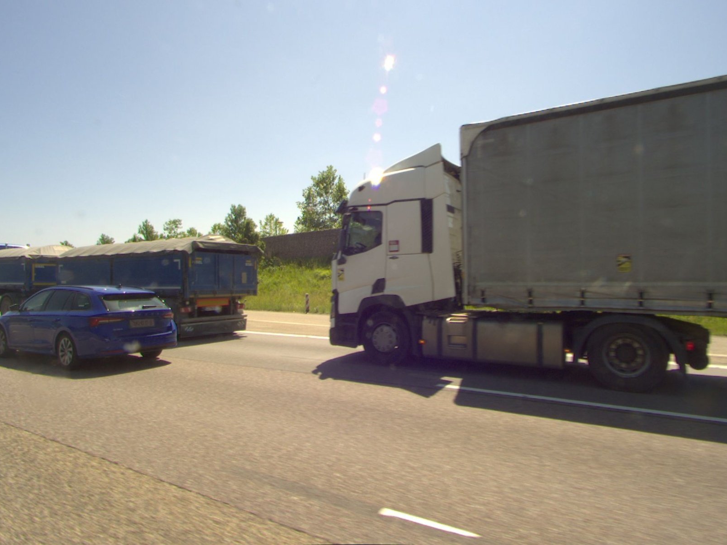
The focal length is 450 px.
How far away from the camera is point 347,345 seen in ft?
28.0

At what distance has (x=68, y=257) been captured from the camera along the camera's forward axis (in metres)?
14.4

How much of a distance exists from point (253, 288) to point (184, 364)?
5205 mm

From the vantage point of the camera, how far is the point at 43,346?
815 cm

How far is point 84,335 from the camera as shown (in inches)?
293

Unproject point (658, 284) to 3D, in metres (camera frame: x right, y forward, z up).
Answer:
(3.88, 5.94, -0.15)

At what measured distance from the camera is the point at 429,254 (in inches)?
304

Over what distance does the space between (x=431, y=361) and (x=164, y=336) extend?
5.00 m

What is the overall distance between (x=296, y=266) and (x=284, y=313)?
39.5 ft

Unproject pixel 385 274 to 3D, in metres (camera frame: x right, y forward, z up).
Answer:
(0.40, 8.15, -0.02)

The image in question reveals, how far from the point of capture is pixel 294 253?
37.8m

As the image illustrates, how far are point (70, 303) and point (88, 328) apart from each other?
0.78m

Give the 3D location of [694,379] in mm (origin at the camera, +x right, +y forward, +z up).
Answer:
(5218, 7095, -1613)

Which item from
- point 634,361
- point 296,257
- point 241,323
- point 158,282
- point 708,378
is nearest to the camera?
point 634,361

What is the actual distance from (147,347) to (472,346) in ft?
18.3

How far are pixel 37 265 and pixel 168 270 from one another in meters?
7.97

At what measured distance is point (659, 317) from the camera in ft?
21.7

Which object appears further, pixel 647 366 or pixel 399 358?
pixel 399 358

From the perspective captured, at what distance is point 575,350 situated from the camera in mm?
8122

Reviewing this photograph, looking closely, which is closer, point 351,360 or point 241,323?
point 351,360

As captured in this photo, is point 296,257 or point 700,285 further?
point 296,257

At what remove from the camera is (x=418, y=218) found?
788cm

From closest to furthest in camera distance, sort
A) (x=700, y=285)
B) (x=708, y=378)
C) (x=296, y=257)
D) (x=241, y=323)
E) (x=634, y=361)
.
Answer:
(x=700, y=285)
(x=634, y=361)
(x=708, y=378)
(x=241, y=323)
(x=296, y=257)
